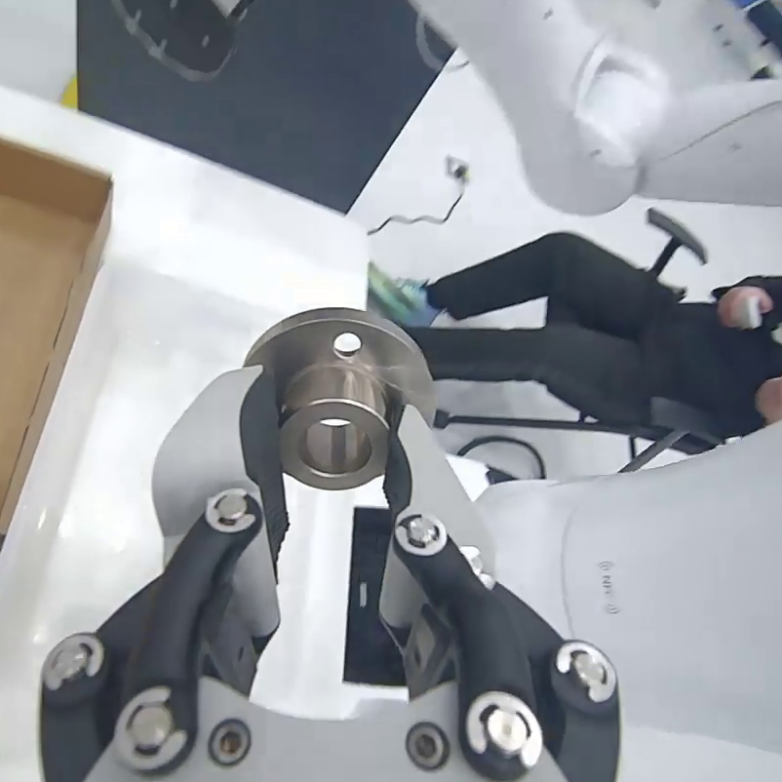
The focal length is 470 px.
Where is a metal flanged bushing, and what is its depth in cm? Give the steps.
Position in the image: (341, 368)
Edge pixels: (316, 310), (376, 475)
Apparent span = √((376 - 316)² + (475 - 310)²) = 176 px
Physical span ≈ 5.1 cm
Depth = focal length × physical span / apparent span = 470 × 5.1 / 176 = 13.6 cm
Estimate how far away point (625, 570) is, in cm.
33.4
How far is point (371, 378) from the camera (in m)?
0.135
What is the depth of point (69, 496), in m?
0.380
